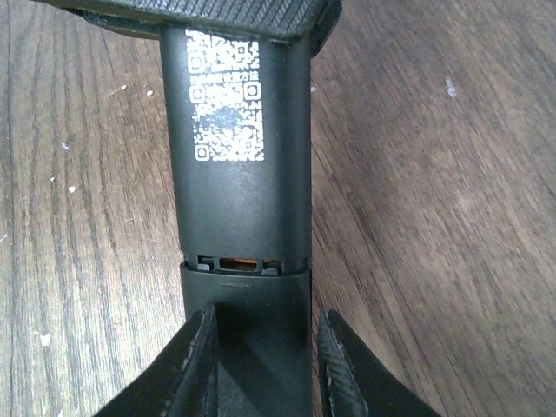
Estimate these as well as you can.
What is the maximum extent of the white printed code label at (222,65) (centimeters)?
2.8 cm
